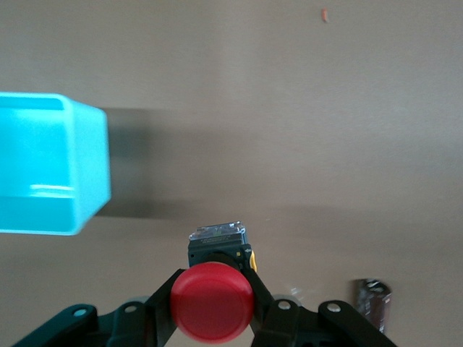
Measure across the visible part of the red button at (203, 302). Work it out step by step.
Physical size ≈ 3.7 cm
Edges: (170, 302), (253, 302)
Size in pixels = 253 - 170 = 83 px
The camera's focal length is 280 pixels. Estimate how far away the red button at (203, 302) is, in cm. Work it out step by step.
Distance from the camera = focal length · physical size / size in pixels = 280 · 3.7 / 83 = 12.5 cm
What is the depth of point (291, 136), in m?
0.270
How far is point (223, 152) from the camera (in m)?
0.275
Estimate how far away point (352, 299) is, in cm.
30.2
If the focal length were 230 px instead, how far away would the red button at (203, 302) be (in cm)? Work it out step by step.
Distance from the camera = focal length · physical size / size in pixels = 230 · 3.7 / 83 = 10.3 cm
